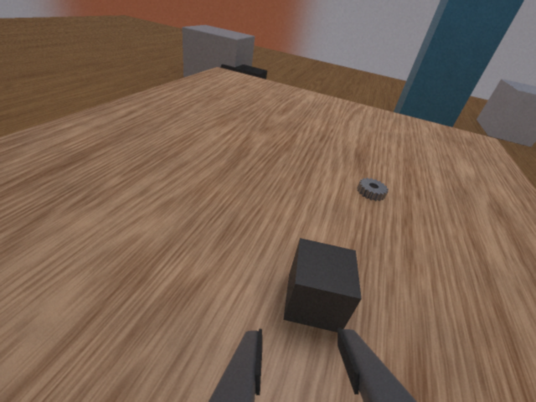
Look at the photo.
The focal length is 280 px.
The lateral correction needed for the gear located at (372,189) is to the right.
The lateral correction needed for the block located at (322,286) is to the right.
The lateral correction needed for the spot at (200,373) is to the left.
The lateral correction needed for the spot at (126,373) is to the left.
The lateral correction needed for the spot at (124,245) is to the left.
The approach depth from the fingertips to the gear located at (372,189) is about 206 millimetres.
